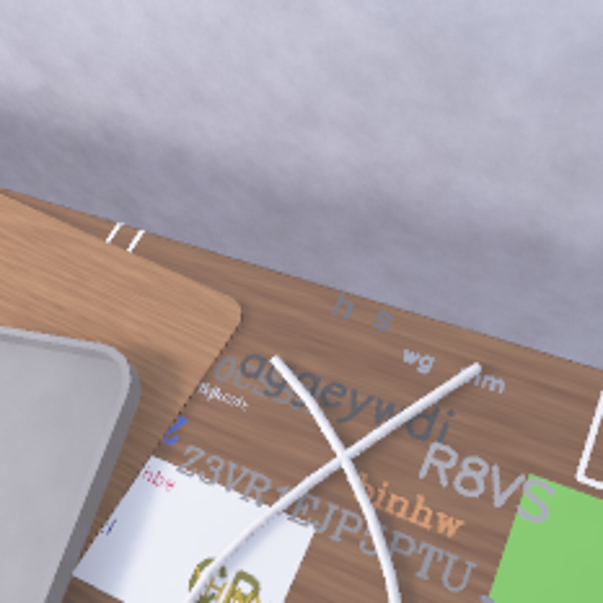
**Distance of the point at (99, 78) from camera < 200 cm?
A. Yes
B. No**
A

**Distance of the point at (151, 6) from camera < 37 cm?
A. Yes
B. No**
B

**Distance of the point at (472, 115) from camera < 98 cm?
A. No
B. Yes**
B

